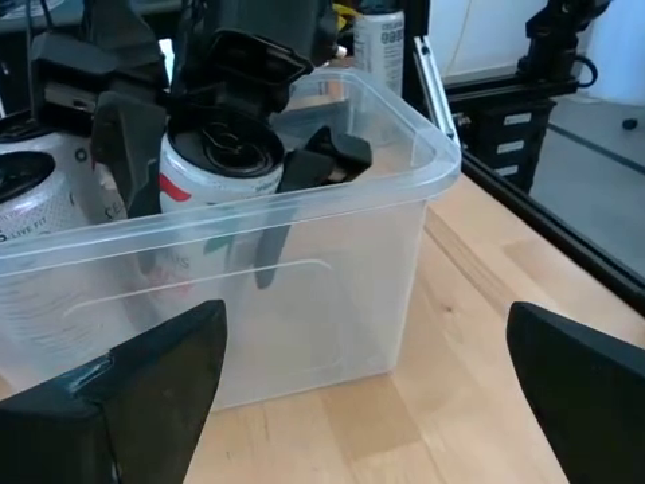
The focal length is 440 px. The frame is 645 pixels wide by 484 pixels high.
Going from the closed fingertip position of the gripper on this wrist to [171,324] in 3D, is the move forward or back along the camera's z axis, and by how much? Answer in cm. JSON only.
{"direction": "back", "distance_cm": 2.2}

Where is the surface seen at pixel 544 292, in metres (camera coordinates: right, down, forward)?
(0.166, 0.038, 0.327)

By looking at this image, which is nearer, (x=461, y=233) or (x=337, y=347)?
(x=337, y=347)

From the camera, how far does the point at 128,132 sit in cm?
19.2

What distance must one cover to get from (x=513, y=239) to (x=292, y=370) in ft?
0.78

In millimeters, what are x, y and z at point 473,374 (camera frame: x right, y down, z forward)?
(95, 83, 273)

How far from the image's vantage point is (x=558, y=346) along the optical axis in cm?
8.5

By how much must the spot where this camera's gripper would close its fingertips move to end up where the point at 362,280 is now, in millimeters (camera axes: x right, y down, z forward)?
(11, -2, 102)

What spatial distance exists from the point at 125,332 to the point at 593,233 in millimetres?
1837

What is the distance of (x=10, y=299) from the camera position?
6.62 inches

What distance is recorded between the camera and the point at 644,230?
1.65 m

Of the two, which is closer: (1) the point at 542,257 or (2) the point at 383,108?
(2) the point at 383,108

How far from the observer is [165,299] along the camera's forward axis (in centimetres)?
18.8

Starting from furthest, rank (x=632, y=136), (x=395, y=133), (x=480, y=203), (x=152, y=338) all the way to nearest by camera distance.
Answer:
(x=632, y=136) → (x=480, y=203) → (x=395, y=133) → (x=152, y=338)

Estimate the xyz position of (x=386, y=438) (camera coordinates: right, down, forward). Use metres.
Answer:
(0.036, 0.110, 0.243)

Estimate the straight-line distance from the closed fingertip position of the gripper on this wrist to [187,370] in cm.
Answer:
4.4

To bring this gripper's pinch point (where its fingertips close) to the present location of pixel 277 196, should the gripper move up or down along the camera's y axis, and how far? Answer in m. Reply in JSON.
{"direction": "up", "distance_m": 0.038}

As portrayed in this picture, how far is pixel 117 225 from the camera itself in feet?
0.53

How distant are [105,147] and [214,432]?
0.17 metres

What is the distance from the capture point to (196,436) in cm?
8.9

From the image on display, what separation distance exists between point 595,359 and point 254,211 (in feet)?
0.39

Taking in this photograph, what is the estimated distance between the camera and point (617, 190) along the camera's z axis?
6.173ft

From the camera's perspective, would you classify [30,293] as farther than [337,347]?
No

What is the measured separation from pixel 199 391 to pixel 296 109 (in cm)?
25.3

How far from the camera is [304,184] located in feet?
0.76

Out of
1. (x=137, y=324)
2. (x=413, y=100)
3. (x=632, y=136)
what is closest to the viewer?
(x=137, y=324)

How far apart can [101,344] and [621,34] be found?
9.675ft
